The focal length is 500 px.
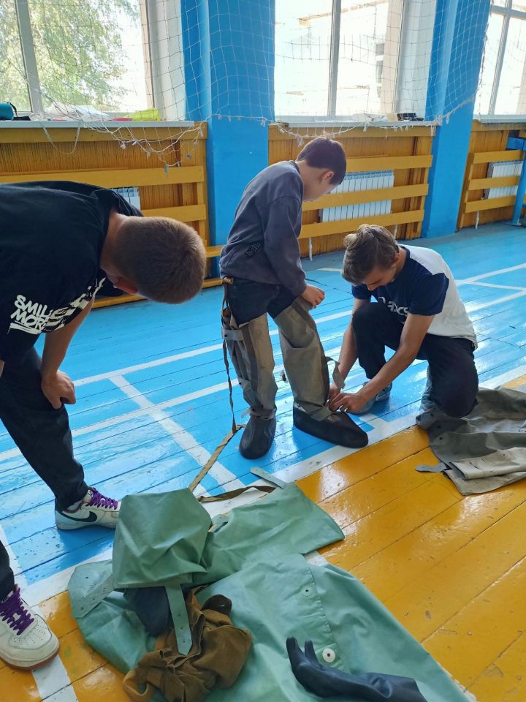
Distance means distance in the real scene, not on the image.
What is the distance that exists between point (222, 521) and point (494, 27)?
748cm

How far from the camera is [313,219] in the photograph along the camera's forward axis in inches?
212

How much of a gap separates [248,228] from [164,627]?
1459mm

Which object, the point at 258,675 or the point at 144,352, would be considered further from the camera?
the point at 144,352

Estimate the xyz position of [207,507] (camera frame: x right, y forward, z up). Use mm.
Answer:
(-205, 1864, -579)

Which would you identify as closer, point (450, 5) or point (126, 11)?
point (126, 11)

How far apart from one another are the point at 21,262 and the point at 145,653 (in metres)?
1.03

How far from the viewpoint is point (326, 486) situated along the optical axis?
1993mm

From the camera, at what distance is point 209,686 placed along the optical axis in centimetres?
122

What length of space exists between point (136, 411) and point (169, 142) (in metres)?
2.48

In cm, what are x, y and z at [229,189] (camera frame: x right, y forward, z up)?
(-29, 438, 141)

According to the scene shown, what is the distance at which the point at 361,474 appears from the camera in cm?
207

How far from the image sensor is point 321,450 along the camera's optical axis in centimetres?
224

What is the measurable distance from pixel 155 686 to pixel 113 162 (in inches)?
141

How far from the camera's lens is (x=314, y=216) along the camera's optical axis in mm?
5371

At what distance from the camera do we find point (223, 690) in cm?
123

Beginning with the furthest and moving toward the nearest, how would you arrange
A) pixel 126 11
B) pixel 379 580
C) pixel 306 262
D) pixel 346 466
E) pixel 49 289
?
pixel 306 262
pixel 126 11
pixel 346 466
pixel 379 580
pixel 49 289

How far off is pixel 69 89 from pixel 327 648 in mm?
3943

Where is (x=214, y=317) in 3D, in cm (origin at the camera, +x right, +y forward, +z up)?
(-37, 378, 25)

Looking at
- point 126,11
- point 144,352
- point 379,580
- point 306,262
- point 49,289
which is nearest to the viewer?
point 49,289

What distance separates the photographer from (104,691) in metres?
1.27

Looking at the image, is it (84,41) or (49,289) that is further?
(84,41)

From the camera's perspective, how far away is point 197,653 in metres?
1.26
